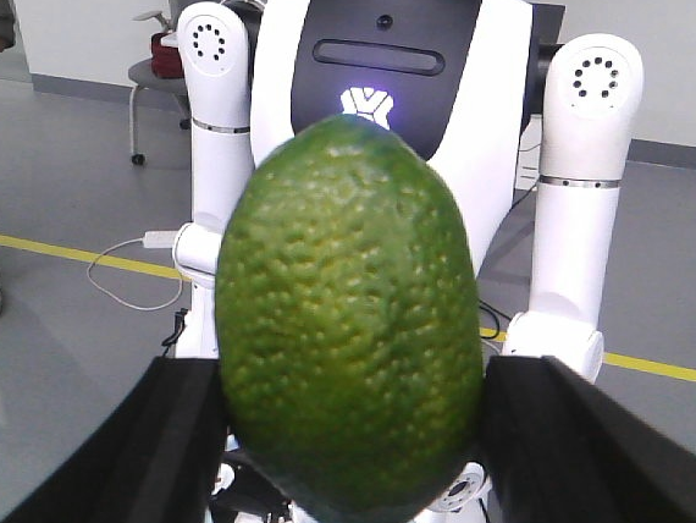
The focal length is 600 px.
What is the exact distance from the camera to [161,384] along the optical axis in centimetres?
10.9

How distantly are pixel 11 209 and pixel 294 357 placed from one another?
296.8cm

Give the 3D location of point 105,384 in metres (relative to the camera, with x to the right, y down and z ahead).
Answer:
(-0.721, 0.365, 1.820)

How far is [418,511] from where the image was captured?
12.2 centimetres

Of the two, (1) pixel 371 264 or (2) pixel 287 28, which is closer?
(1) pixel 371 264

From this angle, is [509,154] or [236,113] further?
[236,113]

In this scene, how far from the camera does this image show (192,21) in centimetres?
69.5

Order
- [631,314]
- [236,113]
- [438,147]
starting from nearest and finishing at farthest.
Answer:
[438,147] → [236,113] → [631,314]

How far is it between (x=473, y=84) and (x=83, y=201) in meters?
2.529

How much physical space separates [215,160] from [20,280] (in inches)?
70.32

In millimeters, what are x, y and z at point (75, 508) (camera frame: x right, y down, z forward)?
(-37, 33, 83)

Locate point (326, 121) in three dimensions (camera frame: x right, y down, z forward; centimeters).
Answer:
(-0.4, -2.8, 11.9)

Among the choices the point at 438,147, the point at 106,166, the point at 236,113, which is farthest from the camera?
the point at 106,166

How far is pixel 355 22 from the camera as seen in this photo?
61.2 cm

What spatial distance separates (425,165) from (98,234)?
2625 mm

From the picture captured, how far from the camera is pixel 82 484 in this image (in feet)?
0.283

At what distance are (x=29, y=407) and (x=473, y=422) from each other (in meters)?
1.908

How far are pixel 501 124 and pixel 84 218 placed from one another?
7.855 ft

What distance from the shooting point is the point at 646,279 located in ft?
7.864

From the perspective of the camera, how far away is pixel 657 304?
7.411 ft

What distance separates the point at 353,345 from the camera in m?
0.103

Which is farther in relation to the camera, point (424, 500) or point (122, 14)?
point (122, 14)

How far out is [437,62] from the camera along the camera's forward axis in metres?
0.589
